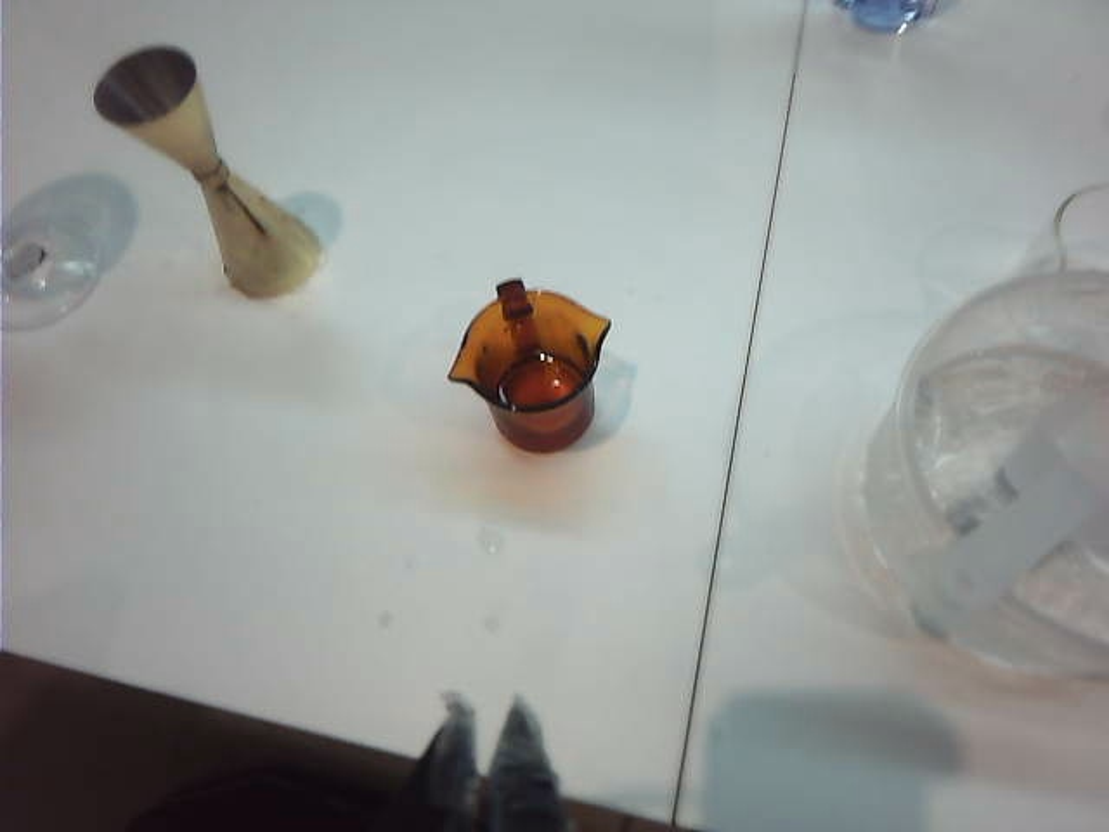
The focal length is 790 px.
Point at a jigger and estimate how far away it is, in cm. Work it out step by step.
Position in the image: (208, 182)
Edge pixels: (123, 57), (299, 285)
Size in pixels = √((299 - 123)² + (285 - 57)²) = 288 px
Actual size ≈ 12.9 cm
Distance from the camera = focal length × actual size / size in pixels = 790 × 12.9 / 288 = 35.4 cm
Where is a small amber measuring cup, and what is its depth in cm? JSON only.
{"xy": [531, 375], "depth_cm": 38.4}
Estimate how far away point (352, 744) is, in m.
0.332
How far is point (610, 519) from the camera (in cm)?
36.0
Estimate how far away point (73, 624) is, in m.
0.358
